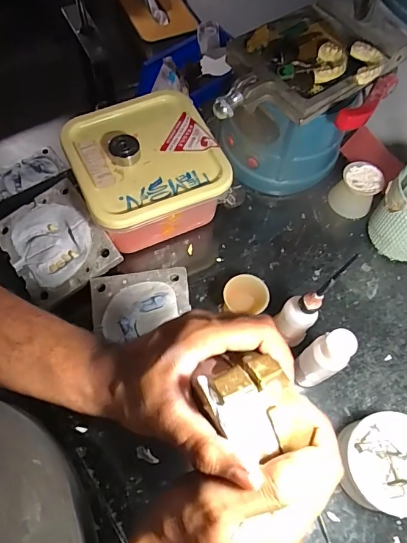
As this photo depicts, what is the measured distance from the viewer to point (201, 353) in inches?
10.12

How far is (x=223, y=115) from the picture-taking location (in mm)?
466

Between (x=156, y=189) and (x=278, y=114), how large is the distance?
0.559ft

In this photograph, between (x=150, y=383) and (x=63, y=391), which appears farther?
(x=63, y=391)

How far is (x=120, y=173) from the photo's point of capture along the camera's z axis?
0.49 metres

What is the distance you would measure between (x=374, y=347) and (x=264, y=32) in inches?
15.77

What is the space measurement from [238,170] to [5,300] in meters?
0.37

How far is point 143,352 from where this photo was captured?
27.1 cm

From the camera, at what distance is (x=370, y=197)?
0.58 meters

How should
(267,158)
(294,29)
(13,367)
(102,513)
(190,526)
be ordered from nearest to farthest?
(190,526)
(13,367)
(102,513)
(294,29)
(267,158)

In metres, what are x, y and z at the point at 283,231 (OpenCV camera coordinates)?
(0.112, -0.056, 0.582)

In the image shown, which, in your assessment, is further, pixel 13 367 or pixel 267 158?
pixel 267 158

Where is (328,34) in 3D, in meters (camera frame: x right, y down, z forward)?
(0.145, -0.275, 0.482)

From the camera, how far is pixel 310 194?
0.61m

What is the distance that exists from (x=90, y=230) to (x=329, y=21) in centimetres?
37.0

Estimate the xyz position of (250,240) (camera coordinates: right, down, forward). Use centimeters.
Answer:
(6.5, -4.4, 57.4)

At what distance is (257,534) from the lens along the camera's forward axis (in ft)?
0.72

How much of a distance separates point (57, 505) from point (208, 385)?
0.13 metres

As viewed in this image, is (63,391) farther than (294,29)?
No

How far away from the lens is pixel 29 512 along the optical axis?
9.13 inches

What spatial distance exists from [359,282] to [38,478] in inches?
17.53

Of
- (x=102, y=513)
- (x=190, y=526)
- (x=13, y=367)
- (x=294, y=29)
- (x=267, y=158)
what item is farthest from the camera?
(x=267, y=158)

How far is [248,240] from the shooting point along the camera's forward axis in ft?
1.88
